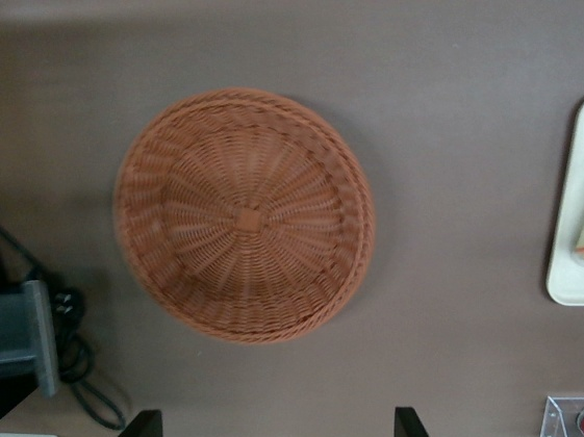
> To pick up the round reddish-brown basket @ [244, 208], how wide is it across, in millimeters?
Around 288 mm across.
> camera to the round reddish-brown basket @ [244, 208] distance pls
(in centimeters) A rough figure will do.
Depth: 49 cm.
